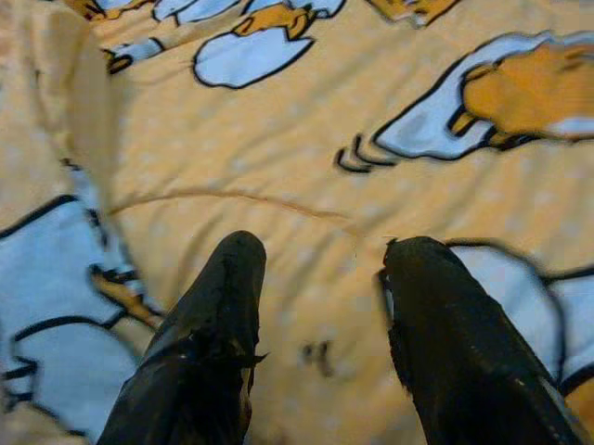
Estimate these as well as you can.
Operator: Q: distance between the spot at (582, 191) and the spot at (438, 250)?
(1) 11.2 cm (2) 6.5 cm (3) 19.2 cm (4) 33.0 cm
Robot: 3
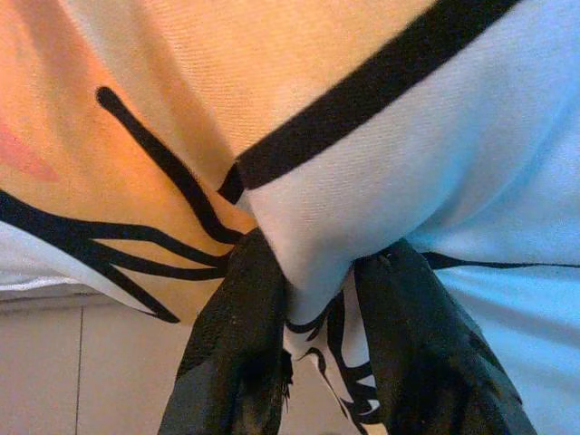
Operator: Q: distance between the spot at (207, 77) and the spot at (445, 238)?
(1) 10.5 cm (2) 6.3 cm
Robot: 2
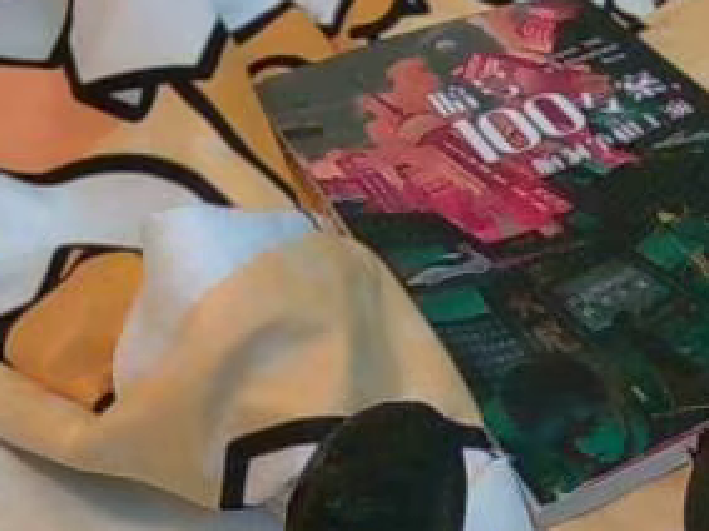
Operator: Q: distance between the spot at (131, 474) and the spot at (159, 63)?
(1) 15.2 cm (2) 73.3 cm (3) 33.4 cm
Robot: 1
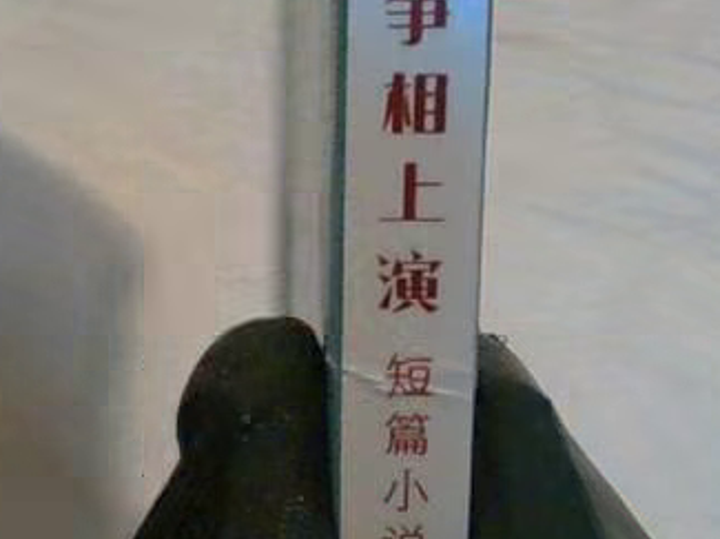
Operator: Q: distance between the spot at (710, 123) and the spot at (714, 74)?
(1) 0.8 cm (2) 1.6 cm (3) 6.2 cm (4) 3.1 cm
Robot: 3
